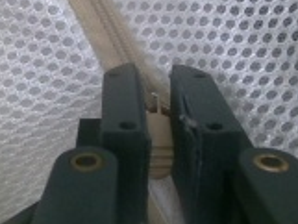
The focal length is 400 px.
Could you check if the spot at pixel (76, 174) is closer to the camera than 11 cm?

yep

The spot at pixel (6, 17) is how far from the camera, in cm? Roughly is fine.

12 cm

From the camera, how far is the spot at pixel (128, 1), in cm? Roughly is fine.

12 cm

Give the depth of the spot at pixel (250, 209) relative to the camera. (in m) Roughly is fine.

0.07 m

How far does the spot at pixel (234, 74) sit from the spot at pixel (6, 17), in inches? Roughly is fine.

3 in

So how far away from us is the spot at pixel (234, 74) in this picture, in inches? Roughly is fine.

5 in

